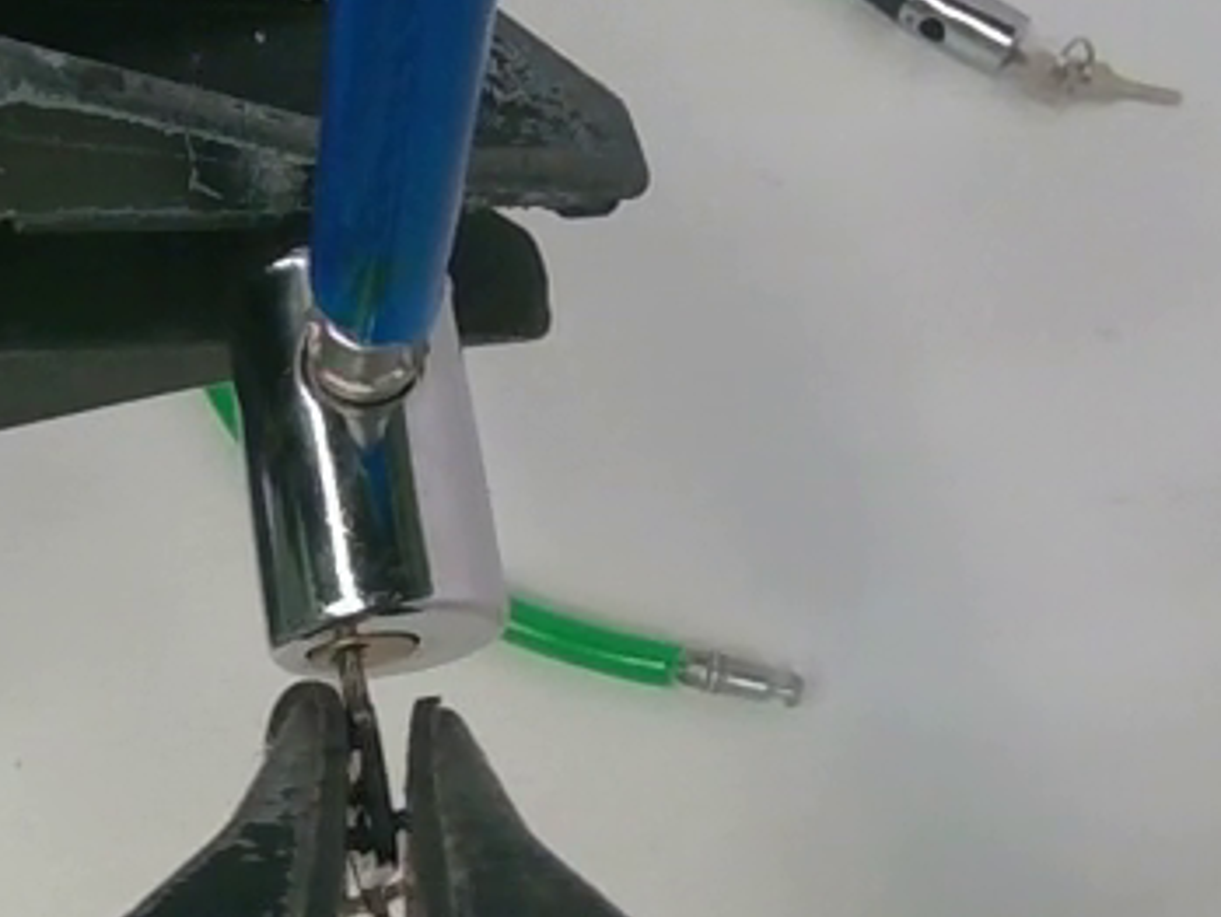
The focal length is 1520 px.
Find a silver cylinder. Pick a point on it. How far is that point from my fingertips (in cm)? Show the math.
Where the fingertips would meet: at (381, 736), depth ~ 14.9 cm
Silver cylinder: at (369, 474), depth ~ 14.6 cm
Ahead = object depth - fingertip depth = 14.6 - 14.9 = -0.3 cm
Right of the fingertips ~ -0.1 cm
Down from the fingertips ~ -2.6 cm
Total distance = sqrt(ahead**2 + right**2 + down**2) = sqrt((-0.3)**2 + (-0.1)**2 + (-2.6)**2) = 2.6 cm
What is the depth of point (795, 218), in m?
0.493
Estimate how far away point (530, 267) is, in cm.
18.6
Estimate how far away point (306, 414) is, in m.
0.147
